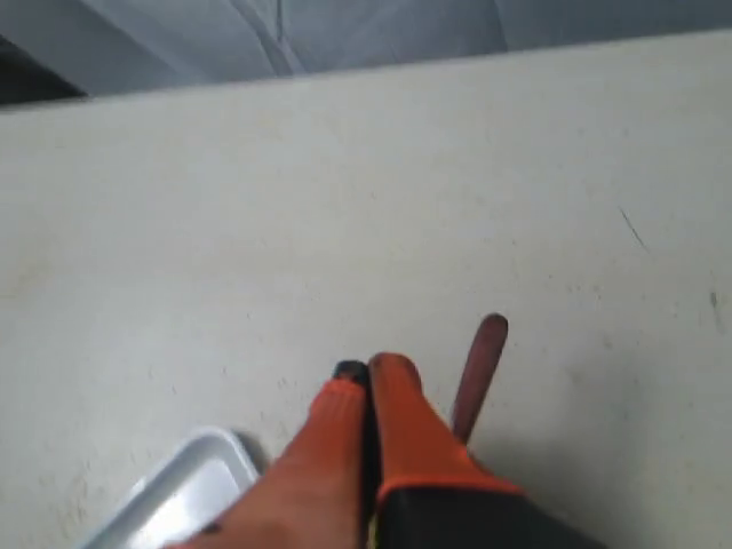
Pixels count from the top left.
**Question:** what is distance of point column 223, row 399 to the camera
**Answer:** approximately 15.4 inches

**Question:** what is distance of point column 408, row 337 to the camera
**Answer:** approximately 14.2 inches

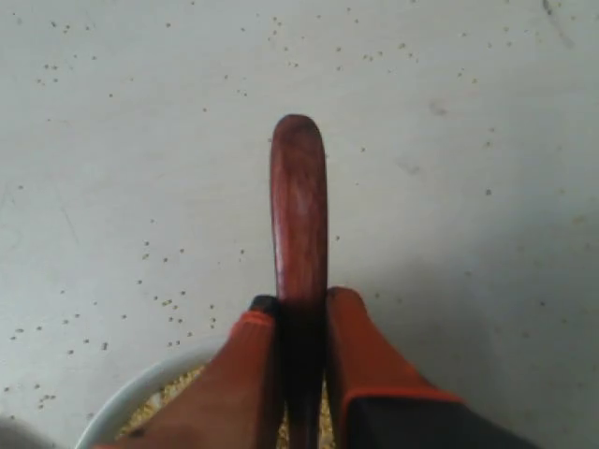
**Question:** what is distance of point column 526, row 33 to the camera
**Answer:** approximately 7.3 inches

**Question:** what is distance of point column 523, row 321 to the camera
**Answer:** approximately 6.8 inches

